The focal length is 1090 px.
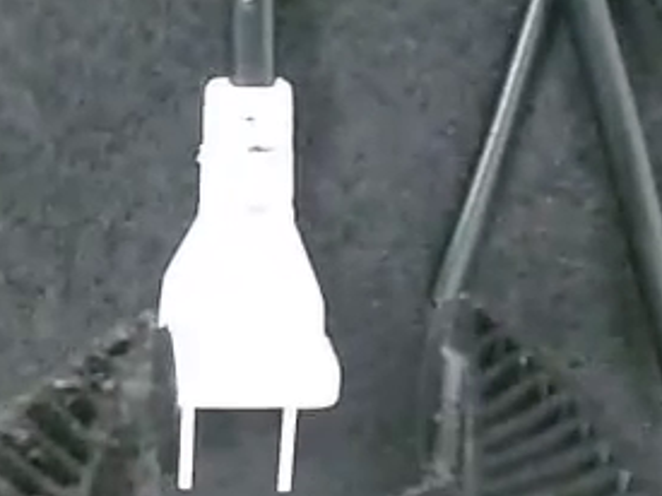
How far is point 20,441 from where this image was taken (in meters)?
0.105

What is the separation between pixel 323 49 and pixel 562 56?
0.093 ft

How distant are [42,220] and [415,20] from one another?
50 millimetres

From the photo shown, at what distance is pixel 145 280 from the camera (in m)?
0.134

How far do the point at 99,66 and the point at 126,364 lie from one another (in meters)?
0.034

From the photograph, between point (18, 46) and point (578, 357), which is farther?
point (578, 357)

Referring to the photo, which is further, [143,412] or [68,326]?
[68,326]

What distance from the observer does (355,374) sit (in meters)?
0.142

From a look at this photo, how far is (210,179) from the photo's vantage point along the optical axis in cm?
12.6

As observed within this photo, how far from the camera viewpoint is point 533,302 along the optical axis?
14.2cm

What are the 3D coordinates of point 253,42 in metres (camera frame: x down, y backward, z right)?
(-0.023, -0.121, -0.009)

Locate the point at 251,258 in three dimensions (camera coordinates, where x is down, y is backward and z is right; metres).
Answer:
(0.001, -0.123, -0.009)

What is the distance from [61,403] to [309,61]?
1.87 inches

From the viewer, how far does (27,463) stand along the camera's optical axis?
0.335 feet

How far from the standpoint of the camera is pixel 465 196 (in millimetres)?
135

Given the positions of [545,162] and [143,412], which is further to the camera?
[545,162]

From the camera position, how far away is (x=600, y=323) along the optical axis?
145 mm
